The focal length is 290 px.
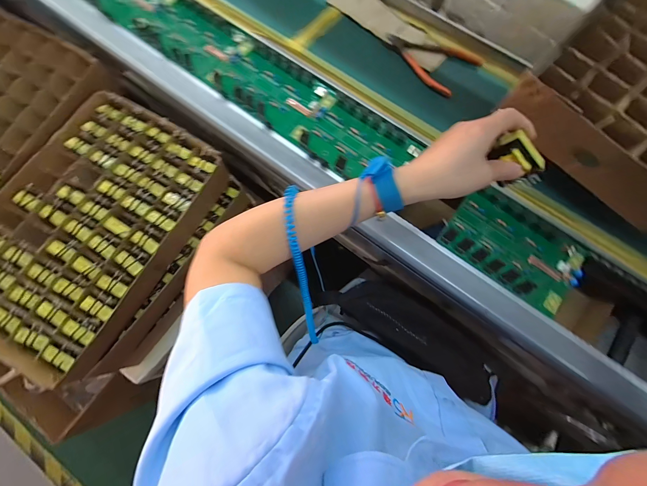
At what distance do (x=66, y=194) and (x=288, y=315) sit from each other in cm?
80.8

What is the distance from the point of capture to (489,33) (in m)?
0.555

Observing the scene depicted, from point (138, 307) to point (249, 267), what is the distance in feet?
1.003

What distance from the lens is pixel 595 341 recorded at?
49.3cm

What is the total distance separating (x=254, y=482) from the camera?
0.129 m

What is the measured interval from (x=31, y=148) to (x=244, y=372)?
1.789ft

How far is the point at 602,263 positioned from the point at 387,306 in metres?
0.309

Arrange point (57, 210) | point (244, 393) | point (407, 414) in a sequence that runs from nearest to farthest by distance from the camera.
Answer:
point (244, 393)
point (407, 414)
point (57, 210)

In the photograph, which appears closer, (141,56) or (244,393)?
(244,393)

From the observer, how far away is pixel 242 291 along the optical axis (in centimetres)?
24.9

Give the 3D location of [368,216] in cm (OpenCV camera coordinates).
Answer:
(4.4, -2.6, 28.3)

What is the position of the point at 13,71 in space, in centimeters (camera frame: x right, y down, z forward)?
(-52.7, -29.1, 49.1)

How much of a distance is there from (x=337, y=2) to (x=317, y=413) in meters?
0.639

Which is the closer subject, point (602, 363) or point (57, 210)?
point (602, 363)

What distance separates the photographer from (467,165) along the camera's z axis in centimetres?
26.3

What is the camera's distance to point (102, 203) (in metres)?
0.449

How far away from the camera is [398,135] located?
45.0cm

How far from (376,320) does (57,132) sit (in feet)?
1.971

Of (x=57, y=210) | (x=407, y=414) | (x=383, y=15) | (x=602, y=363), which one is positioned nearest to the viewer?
(x=407, y=414)

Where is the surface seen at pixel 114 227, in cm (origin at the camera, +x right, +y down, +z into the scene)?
(-32.2, -2.3, 44.5)

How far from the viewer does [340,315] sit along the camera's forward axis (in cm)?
53.1

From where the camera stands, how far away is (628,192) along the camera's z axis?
34.8cm
